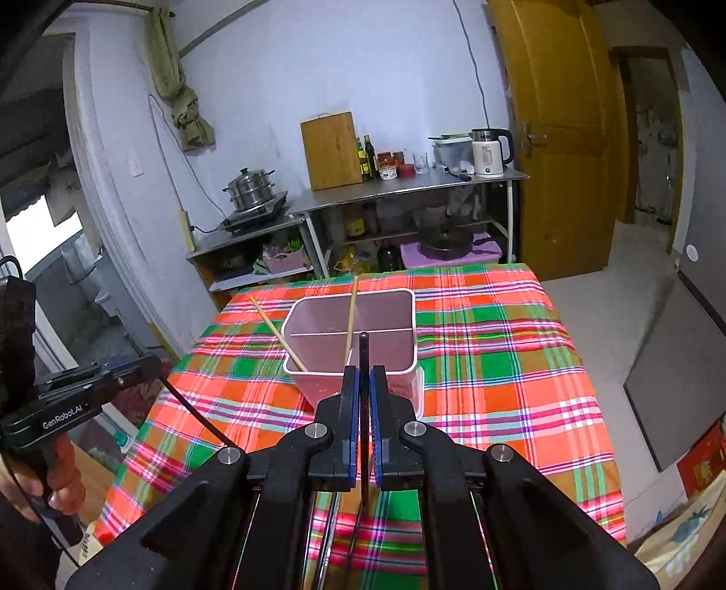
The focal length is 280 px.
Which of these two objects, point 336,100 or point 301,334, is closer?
point 301,334

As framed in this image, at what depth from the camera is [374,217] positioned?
1599 mm

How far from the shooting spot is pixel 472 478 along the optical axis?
6.0 cm

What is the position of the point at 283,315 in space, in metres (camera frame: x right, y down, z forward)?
(-0.170, 0.025, 0.594)

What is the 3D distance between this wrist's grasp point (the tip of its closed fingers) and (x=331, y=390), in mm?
192

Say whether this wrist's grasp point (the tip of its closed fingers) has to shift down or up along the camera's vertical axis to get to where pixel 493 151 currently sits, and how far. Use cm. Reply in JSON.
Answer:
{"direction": "up", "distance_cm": 73.4}

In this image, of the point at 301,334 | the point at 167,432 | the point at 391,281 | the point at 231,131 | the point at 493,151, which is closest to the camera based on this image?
the point at 301,334

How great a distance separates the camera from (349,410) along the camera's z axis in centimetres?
8.9

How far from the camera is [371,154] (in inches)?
56.99

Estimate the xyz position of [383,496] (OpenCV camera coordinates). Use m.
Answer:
(0.025, 0.211, 0.254)

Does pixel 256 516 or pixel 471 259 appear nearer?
pixel 256 516

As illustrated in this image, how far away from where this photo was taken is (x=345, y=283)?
0.649 meters

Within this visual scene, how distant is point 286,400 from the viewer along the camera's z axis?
0.393 meters

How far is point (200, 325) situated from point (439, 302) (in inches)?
58.08

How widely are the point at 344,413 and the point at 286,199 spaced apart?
5.415 feet

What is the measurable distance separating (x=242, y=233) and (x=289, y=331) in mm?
1195

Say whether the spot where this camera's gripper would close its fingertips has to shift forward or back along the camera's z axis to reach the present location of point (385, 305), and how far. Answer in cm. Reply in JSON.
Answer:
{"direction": "forward", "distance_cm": 20.3}

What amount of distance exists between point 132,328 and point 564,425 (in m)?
2.474

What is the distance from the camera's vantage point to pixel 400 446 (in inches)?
2.92

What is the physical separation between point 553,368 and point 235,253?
1643mm

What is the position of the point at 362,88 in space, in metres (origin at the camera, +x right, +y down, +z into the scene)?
(0.010, -1.247, 1.258)

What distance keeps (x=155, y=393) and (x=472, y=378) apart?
6.325ft

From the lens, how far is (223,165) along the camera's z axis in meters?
1.516

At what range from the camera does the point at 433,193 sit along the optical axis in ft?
4.976

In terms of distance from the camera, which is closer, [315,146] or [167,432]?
[167,432]

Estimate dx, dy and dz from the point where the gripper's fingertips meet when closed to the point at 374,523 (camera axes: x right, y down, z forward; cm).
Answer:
(1.3, 19.7, 10.0)

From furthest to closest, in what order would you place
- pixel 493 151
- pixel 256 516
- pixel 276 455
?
1. pixel 493 151
2. pixel 276 455
3. pixel 256 516
